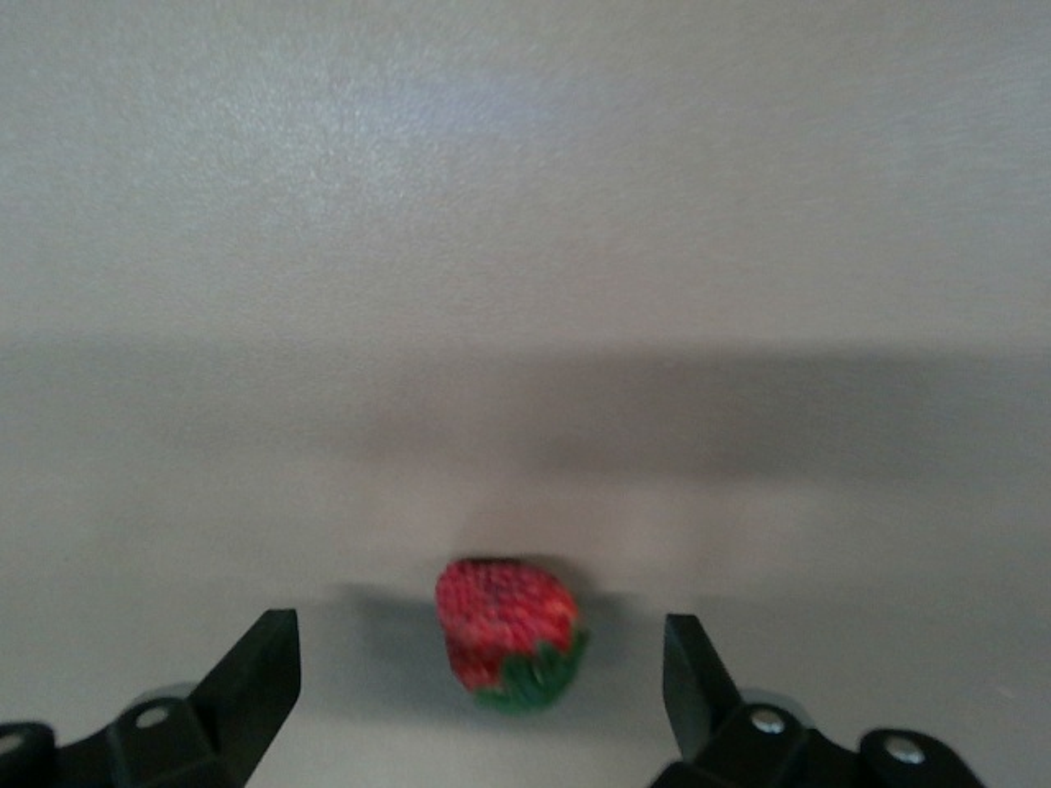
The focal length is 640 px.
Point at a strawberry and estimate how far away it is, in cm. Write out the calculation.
Pixel: (516, 641)
Opposite edges: (496, 559), (533, 707)
Span in the image = sqrt((533 - 496)^2 + (707 - 559)^2) = 153 px
Real span: about 3.5 cm
Depth = focal length * real span / span in the image = 640 * 3.5 / 153 = 14.6 cm
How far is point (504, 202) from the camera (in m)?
0.141
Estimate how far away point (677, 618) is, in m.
0.141
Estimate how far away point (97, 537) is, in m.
0.168
